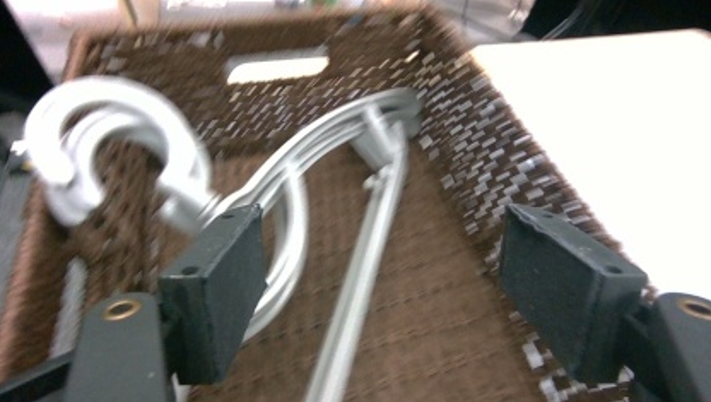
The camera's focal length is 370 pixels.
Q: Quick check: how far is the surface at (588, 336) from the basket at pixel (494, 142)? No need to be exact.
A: About 8 inches.
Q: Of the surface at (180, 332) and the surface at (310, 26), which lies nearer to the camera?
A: The surface at (180, 332) is closer to the camera.
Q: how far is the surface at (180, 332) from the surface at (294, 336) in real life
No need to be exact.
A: Somewhere around 7 inches.
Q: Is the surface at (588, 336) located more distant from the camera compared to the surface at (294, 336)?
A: no
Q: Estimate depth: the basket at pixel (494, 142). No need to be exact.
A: The camera is 10 inches from the basket at pixel (494, 142).
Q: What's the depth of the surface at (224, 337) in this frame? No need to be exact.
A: About 3 inches.
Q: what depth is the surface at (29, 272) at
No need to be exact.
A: It's about 6 inches away.
